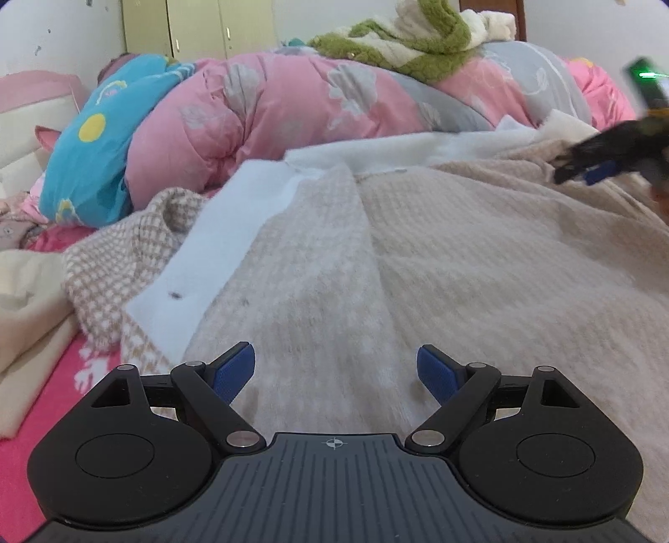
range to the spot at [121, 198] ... 38.1 cm
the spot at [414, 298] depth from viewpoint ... 22.2 cm
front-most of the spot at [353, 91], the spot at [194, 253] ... The spot at [194, 253]
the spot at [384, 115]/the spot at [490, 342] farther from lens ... The spot at [384, 115]
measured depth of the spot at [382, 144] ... 44.3 cm
